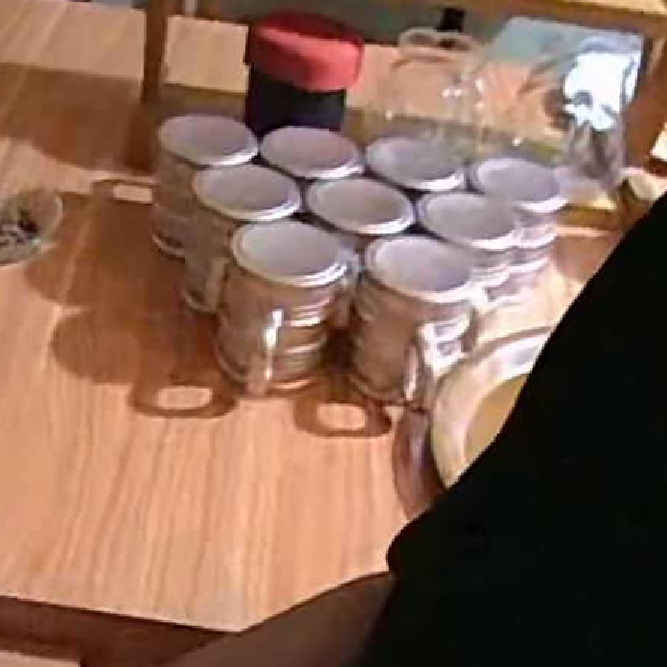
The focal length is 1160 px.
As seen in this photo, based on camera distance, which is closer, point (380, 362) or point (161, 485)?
point (161, 485)

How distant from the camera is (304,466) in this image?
2.297 feet

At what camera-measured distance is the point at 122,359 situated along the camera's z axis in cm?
74.3

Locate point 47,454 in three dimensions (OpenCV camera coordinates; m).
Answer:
(-0.164, 0.070, 0.662)

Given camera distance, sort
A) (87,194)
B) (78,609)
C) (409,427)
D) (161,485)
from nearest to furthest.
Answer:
1. (78,609)
2. (161,485)
3. (409,427)
4. (87,194)

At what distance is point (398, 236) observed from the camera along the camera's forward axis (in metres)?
0.761

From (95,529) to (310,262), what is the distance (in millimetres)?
219

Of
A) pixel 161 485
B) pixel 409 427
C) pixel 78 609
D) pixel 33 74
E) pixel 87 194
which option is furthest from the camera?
pixel 33 74

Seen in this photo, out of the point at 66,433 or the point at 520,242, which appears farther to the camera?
the point at 520,242

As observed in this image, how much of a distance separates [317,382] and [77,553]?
8.28 inches

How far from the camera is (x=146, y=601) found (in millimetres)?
608

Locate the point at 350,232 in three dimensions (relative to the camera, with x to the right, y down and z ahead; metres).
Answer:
(0.011, -0.066, 0.756)

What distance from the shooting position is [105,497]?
64.4 cm

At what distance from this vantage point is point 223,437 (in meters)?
0.702

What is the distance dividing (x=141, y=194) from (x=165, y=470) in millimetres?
310

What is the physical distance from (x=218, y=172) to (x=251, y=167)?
0.026m

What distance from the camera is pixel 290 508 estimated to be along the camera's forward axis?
0.674 m

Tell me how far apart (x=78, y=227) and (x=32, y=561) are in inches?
12.23

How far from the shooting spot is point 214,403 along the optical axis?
729mm

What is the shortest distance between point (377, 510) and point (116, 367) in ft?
0.618

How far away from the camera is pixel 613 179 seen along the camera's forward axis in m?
0.955

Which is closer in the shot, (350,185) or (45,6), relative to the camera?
(350,185)

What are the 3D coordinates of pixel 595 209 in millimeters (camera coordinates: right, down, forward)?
(209, -100, 951)
